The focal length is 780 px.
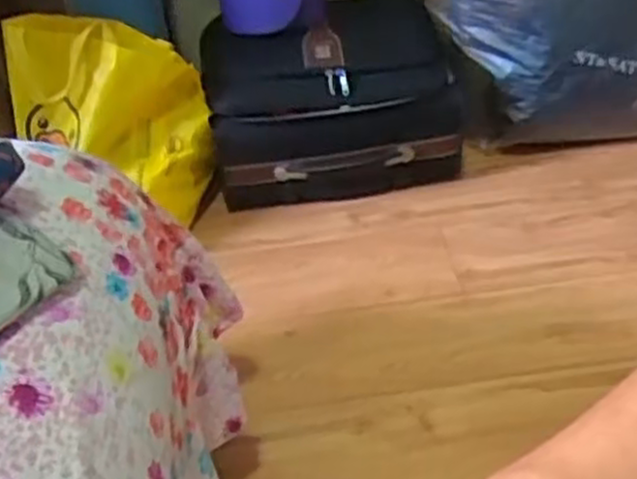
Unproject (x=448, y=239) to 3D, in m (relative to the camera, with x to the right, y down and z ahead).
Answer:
(0.220, 0.000, 1.315)

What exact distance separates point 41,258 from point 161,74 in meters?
0.76

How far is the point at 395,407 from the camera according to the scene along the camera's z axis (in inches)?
41.37

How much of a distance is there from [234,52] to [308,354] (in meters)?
0.55

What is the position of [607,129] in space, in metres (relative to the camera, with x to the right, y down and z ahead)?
(0.544, -0.208, 1.459)

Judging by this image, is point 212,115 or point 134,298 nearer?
point 134,298

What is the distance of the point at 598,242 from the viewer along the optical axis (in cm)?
127.5

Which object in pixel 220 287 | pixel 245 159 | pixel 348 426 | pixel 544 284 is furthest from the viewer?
pixel 245 159

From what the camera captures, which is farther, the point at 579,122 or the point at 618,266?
the point at 579,122

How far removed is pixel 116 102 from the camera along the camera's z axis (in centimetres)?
124.3

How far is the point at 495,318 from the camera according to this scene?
1170 millimetres

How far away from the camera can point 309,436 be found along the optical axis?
102.2 centimetres

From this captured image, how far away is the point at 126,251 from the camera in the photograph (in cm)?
67.6

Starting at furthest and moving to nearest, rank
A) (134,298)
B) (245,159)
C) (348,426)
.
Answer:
(245,159), (348,426), (134,298)

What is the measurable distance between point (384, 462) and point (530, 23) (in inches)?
32.66

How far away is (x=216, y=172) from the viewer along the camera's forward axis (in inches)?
54.36

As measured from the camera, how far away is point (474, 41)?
4.772 ft

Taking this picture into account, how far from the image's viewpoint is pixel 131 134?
128.1 cm

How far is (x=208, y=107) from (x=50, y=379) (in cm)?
86.5

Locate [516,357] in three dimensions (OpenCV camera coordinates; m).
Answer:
(0.283, 0.169, 1.110)

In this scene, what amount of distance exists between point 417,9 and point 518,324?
0.71 m

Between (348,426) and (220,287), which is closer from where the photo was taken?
(220,287)

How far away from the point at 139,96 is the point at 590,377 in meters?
0.81
